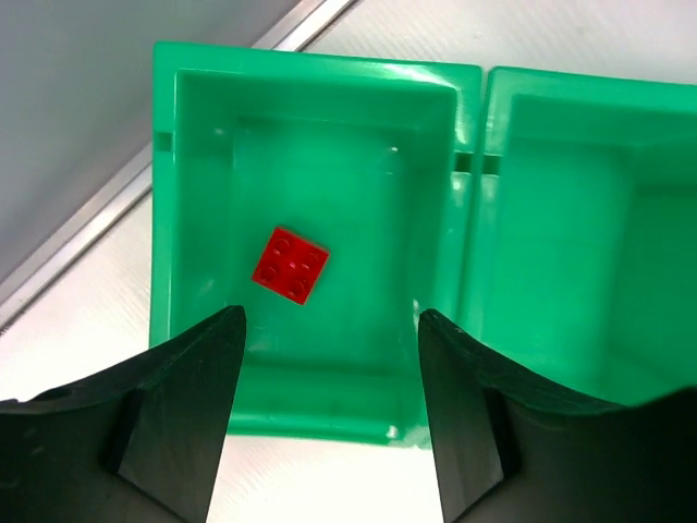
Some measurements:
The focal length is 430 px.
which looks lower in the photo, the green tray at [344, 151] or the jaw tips the jaw tips
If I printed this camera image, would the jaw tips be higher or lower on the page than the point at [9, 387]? higher
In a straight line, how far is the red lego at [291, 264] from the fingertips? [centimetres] 7.4
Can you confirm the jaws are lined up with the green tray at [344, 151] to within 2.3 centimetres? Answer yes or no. yes
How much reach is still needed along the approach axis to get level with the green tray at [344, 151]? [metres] 0.111
